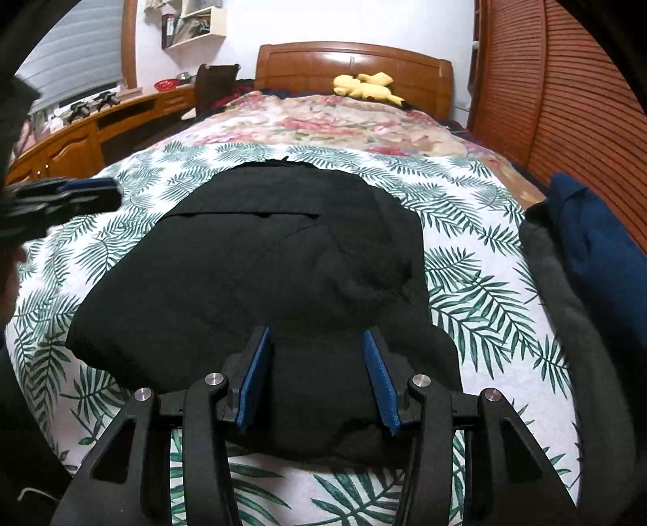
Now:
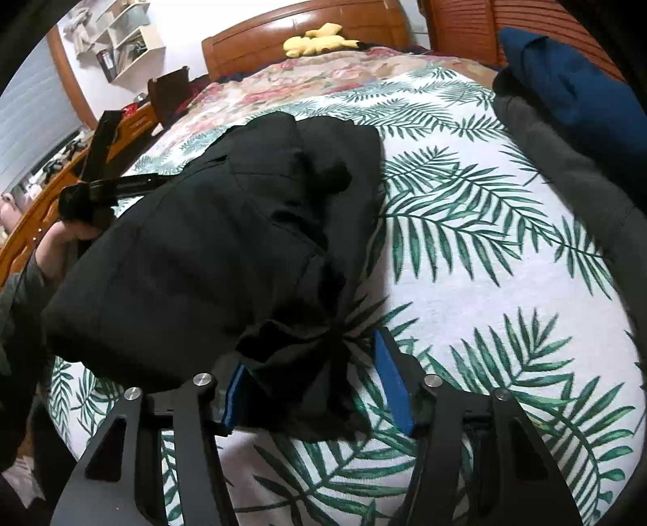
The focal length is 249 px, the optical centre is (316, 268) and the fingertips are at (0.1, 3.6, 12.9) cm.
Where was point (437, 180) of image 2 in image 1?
[462, 283]
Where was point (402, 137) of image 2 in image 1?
[438, 230]
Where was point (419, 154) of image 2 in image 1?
[450, 253]
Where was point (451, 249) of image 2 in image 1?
[465, 346]
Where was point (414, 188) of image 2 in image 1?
[444, 286]
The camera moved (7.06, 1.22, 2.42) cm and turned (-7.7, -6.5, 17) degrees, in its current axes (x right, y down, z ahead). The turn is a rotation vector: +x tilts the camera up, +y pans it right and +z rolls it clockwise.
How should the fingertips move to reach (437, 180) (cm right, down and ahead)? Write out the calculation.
Match in image 1: (462, 283)
Lens distortion: too large to triangulate
Estimated depth ≈ 18.7 cm
Right of the camera ≈ 10.5 cm
Down from the camera ≈ -7.5 cm
From the fingertips = (right, down, depth) - fingertips = (10.5, -7.5, 18.7) - (0.1, 3.6, 12.9) = (10.4, -11.1, 5.8) cm
Between the fingers? no
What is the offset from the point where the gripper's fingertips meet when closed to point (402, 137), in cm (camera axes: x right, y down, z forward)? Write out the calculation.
Match in image 1: (438, 230)
Lens distortion: significant, but it mostly cancels in the depth
Corrected for the turn = (438, 230) rotated by (7.7, 6.5, -17) degrees = (457, 149)
Disparity in x = 457 - 402 = 55 px
Pixels from centre = 457 - 316 = 141 px
Depth = (focal length * move right - pixels from centre * move ahead) / disparity = (249 * 7.06 - 141 * 2.42) / 55 = (1757.94 - 341.22) / 55 = 1416.72 / 55 = 25.8 cm
Right of the camera ≈ 10.3 cm
Down from the camera ≈ -15.7 cm
From the fingertips = (right, down, depth) - fingertips = (10.3, -15.7, 25.8) - (0.1, 3.6, 12.9) = (10.2, -19.3, 12.9) cm
Between the fingers? no
